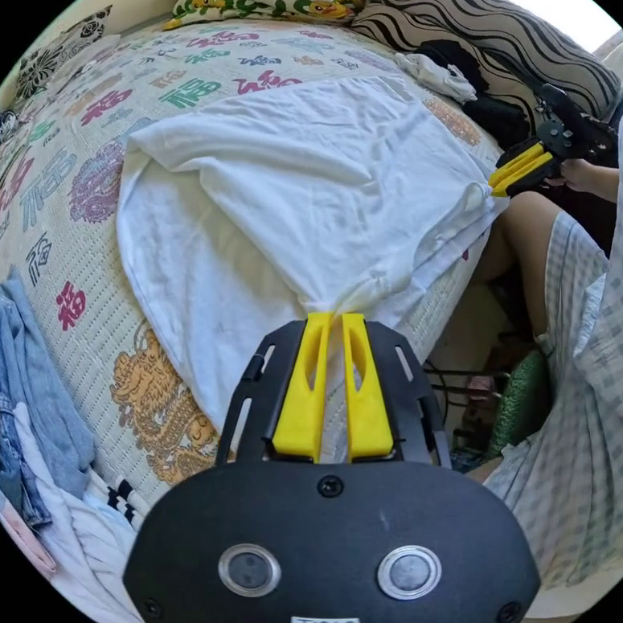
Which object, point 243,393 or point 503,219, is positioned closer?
point 243,393

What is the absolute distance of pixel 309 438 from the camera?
0.06 m

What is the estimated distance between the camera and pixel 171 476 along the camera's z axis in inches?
5.83

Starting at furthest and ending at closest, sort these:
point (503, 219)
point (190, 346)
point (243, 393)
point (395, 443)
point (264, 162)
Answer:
point (503, 219), point (264, 162), point (190, 346), point (243, 393), point (395, 443)

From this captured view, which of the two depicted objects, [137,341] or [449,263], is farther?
[449,263]

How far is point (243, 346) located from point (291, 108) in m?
0.31

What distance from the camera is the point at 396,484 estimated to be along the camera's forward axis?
0.04 m

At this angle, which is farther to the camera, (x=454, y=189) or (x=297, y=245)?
(x=454, y=189)

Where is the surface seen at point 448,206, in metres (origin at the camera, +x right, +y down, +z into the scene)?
(0.184, -0.144, 0.249)

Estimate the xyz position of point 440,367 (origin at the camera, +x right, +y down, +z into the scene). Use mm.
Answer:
(509, 229, 788)

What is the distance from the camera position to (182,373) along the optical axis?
0.17 m

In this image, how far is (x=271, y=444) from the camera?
0.07 metres

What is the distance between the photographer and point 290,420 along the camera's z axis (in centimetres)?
6.9

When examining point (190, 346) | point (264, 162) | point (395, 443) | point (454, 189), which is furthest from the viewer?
point (454, 189)

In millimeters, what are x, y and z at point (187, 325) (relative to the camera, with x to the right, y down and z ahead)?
(-106, 12, 178)

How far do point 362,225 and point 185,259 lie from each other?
17.9cm

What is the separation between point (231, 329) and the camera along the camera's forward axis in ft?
0.60

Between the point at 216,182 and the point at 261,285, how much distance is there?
4.61 inches

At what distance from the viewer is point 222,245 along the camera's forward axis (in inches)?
7.74

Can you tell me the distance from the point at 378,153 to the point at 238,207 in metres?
0.20

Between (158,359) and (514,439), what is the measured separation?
17.78 inches

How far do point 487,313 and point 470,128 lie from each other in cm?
82.0

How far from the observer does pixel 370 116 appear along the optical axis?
0.26 metres
